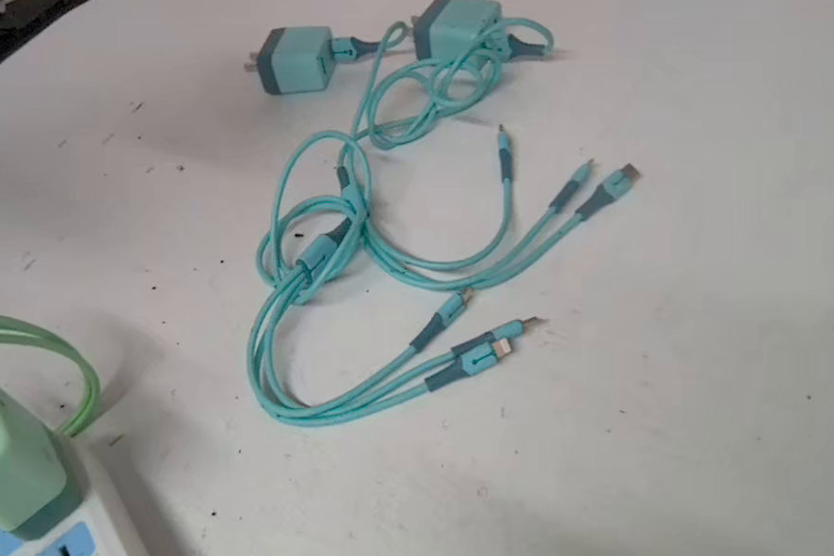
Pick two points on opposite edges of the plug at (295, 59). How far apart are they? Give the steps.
Real span ≈ 8.2 cm
Endpoints: (246, 63), (367, 55)
Span in pixels = √((367 - 246)² + (63 - 55)²) = 121 px
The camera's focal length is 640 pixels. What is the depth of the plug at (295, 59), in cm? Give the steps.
Distance from the camera = focal length × real span / span in pixels = 640 × 8.2 / 121 = 43.4 cm
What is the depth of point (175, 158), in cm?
42.7
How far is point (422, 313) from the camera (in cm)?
30.1
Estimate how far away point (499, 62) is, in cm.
38.3
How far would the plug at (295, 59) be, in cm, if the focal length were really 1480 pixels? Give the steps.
Distance from the camera = focal length × real span / span in pixels = 1480 × 8.2 / 121 = 100.3 cm
